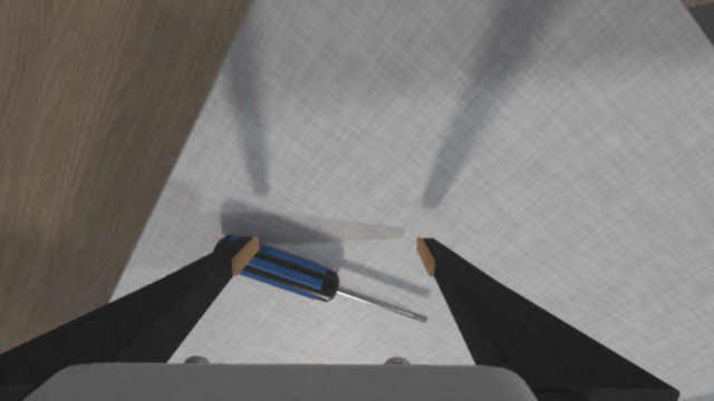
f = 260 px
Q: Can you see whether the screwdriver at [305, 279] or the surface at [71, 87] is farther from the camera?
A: The surface at [71, 87].
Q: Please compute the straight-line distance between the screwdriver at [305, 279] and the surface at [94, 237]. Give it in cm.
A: They're about 124.0 cm apart.
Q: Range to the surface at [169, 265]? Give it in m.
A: 0.171 m, roughly.
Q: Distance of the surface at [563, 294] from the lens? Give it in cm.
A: Roughly 16.6 cm.
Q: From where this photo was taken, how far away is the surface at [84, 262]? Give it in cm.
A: Somewhere near 101.4 cm.
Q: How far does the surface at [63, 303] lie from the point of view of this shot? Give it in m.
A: I'd estimate 1.114 m.
